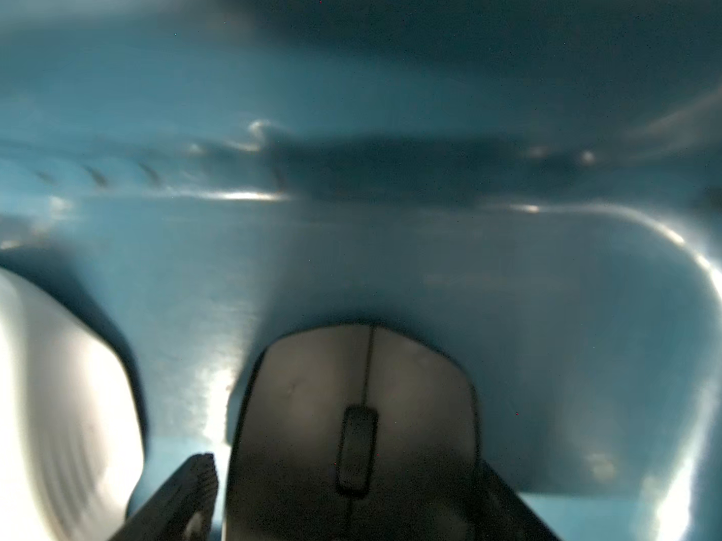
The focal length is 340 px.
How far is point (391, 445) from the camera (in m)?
0.079
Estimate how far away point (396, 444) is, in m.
0.079
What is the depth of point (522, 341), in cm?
8.3
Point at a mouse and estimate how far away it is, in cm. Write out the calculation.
Pixel: (357, 448)
Edge pixels: (230, 456), (479, 456)
Size in pixels = 479 - 230 = 249 px
Real size ≈ 5.9 cm
Distance from the camera = focal length × real size / size in pixels = 340 × 5.9 / 249 = 8.1 cm
